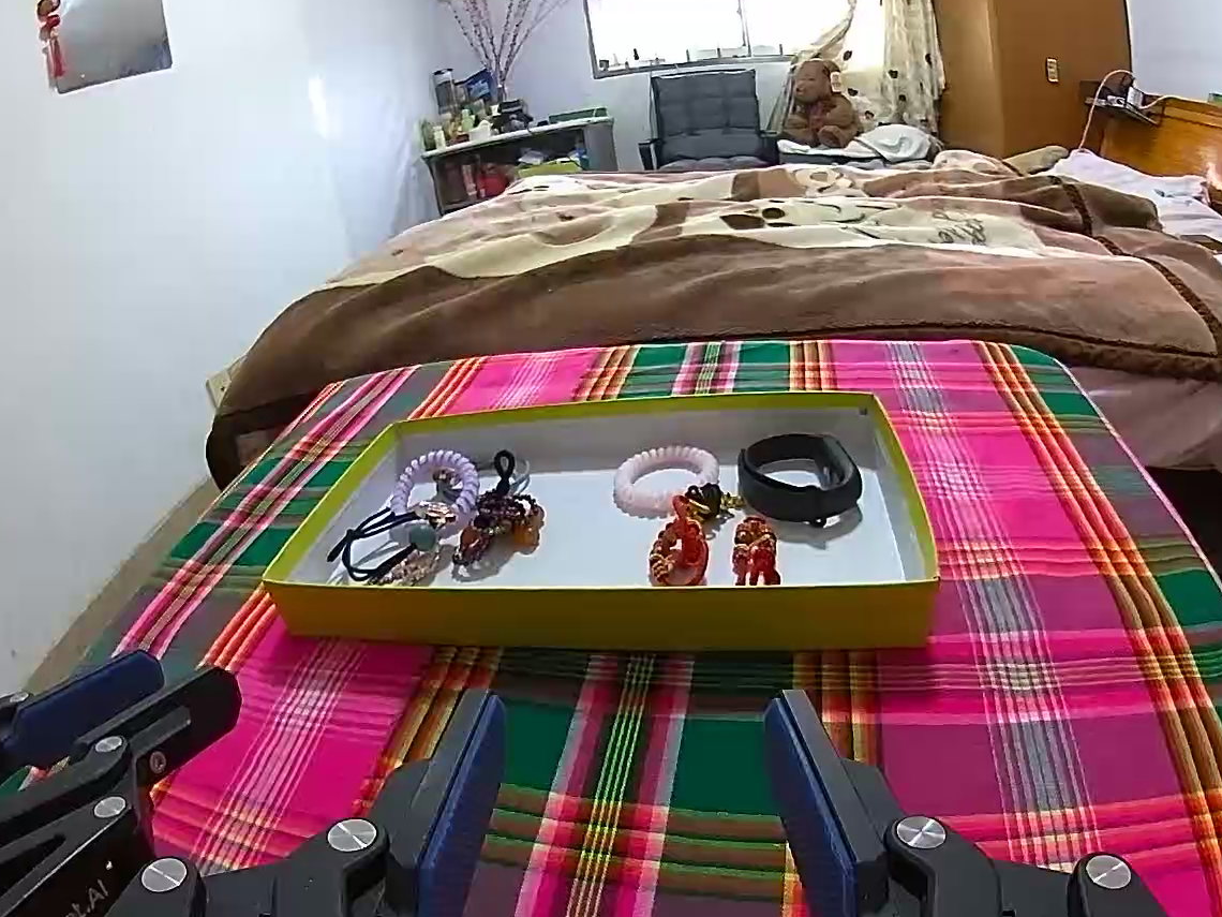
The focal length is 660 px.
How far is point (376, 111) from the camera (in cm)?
201.1
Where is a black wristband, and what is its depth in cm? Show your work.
Position in the image: (769, 497)
Edges: (740, 480), (862, 480)
Size in the image = 862 - 740 = 122 px
Real size ≈ 5.7 cm
Depth = focal length · real size / size in the image = 660 · 5.7 / 122 = 30.8 cm
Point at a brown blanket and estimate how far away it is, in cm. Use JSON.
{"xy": [1066, 269], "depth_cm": 73.0}
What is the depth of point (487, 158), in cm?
247.9
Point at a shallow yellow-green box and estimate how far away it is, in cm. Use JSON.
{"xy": [560, 608], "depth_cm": 23.8}
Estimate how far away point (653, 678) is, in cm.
23.8
